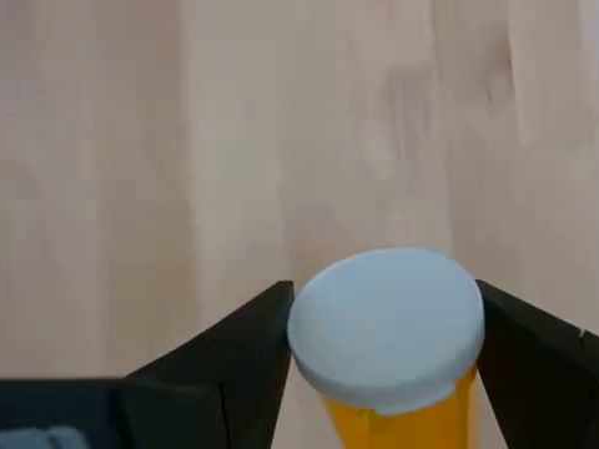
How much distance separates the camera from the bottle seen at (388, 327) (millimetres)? 81
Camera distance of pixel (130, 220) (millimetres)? 214
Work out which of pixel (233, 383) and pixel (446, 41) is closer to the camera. pixel (233, 383)
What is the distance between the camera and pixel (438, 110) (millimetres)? 223
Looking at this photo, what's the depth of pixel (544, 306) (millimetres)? 219
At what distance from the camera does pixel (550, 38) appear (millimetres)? 228
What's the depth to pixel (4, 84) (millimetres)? 216
